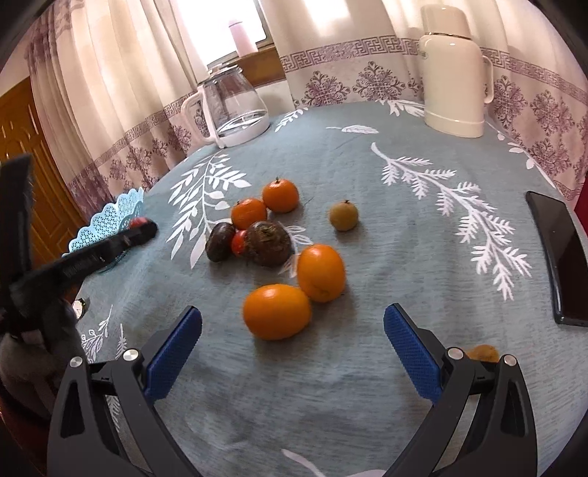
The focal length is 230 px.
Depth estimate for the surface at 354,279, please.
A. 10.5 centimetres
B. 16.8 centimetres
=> B.
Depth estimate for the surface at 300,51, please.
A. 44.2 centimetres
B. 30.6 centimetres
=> A.
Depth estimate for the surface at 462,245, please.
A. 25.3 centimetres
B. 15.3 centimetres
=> B.
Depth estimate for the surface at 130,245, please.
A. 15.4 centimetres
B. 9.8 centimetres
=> A.
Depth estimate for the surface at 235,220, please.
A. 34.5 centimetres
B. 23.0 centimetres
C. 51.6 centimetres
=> B.
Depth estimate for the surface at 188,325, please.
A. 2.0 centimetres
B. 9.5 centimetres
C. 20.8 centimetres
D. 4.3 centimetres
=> B.
